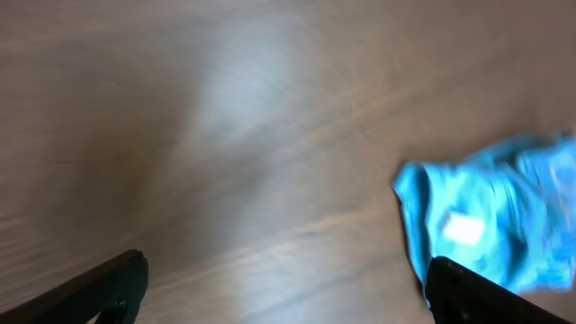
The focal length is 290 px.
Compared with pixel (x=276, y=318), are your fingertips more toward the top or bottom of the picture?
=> top
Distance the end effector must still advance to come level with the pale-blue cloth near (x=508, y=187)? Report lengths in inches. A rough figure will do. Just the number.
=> 8
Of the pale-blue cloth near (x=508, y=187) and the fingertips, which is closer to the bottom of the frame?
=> the fingertips
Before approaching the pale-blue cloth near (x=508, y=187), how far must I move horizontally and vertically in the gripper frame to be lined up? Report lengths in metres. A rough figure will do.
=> 0.25 to the right, 0.10 down
